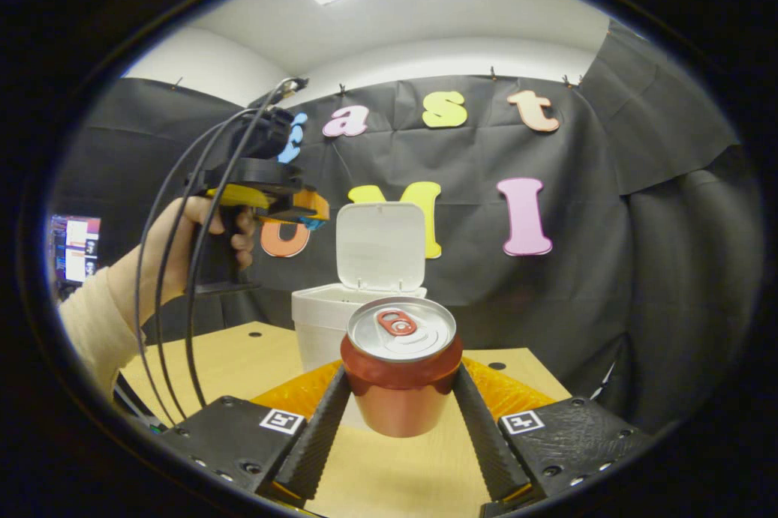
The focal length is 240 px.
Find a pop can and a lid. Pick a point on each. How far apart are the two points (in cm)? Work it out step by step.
Pop can: pixel (401, 346), depth ≈ 10.8 cm
Lid: pixel (381, 228), depth ≈ 49.3 cm
Offset across the image ≈ 12.6 cm
Depth offset = 49.3 - 10.8 = 38.5 cm
Straight-line distance = sqrt(offset across the image^2 + depth offset^2) = sqrt(12.6^2 + 38.5^2) = 40.5 cm
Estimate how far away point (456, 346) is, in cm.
11.8
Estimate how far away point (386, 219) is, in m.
0.49
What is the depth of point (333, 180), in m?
0.93
